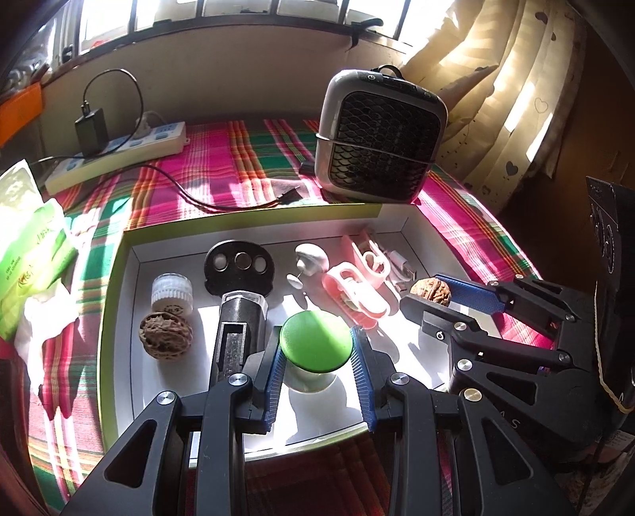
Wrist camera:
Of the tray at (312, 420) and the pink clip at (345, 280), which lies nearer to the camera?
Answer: the tray
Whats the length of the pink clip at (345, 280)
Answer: 1.7 in
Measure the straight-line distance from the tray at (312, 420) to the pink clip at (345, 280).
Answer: 3.5 in
